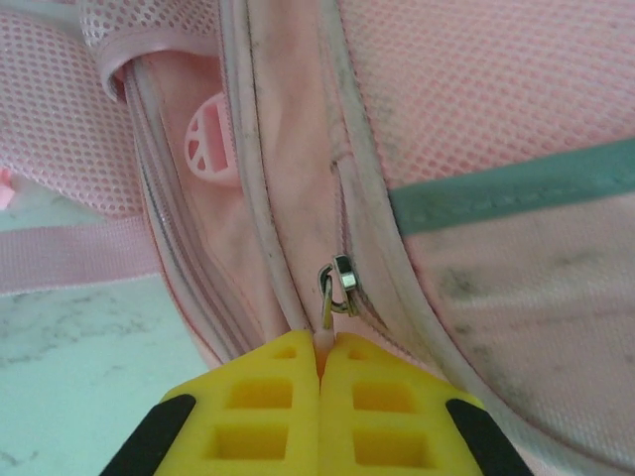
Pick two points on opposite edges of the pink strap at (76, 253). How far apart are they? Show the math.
Actual span ≈ 2.4 cm
Opposite edges: (73, 226), (80, 284)
Span in pixels = √((80 - 73)² + (284 - 226)²) = 58 px
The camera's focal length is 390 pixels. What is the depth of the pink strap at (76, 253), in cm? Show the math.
Depth = focal length · actual span / span in pixels = 390 · 2.4 / 58 = 16.1 cm
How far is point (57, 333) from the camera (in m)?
0.154
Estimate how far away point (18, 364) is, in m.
0.149
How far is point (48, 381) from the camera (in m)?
0.150
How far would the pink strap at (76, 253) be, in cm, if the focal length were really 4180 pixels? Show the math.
Depth = focal length · actual span / span in pixels = 4180 · 2.4 / 58 = 173.0 cm
